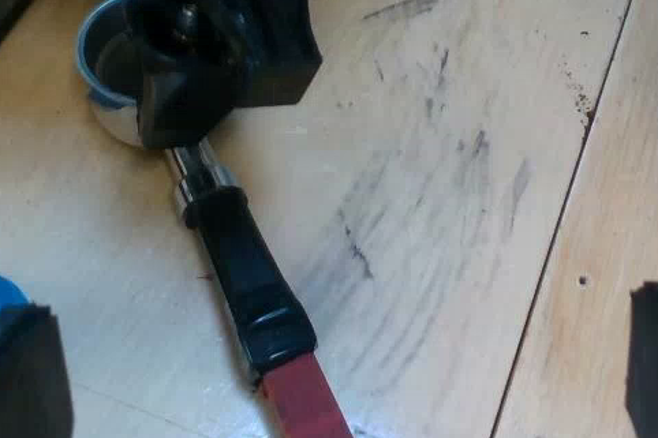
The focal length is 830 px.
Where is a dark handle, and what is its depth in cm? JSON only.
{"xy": [273, 328], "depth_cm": 28.5}
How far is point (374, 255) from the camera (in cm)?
33.7
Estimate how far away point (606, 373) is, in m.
0.327
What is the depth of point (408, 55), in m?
0.386
